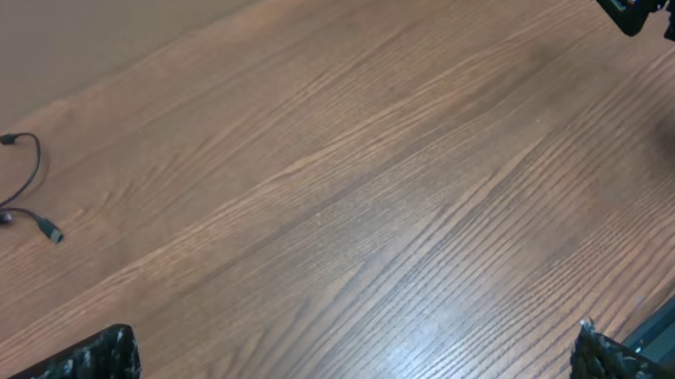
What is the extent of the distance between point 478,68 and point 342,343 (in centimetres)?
40.1

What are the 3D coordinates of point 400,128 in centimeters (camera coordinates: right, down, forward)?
(7.9, -7.6, 55.9)

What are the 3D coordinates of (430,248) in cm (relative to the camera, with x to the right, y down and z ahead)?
(9.6, 6.1, 45.7)

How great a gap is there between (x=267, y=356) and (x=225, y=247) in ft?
0.447

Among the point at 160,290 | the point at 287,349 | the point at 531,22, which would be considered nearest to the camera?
the point at 287,349

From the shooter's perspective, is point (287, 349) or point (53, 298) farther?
point (53, 298)

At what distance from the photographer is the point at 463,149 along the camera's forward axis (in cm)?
52.2

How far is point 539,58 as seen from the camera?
587mm

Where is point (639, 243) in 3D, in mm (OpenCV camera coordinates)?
(294, 52, 418)

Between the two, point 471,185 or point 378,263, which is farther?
point 471,185

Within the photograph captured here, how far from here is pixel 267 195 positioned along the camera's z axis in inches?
21.15

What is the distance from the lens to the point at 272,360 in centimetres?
42.2

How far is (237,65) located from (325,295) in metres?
0.408

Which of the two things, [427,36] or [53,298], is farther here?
[427,36]

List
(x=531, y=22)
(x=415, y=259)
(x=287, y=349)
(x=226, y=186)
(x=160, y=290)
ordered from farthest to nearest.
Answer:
(x=531, y=22) → (x=226, y=186) → (x=160, y=290) → (x=415, y=259) → (x=287, y=349)

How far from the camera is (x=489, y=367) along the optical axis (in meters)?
0.383

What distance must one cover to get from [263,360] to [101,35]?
57.0 cm

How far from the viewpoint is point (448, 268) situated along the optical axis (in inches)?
17.40

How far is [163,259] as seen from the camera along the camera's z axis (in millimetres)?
511

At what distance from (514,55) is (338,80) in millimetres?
244

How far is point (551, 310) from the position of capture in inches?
15.72

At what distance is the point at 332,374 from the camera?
404 millimetres

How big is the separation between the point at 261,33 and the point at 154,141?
248 millimetres
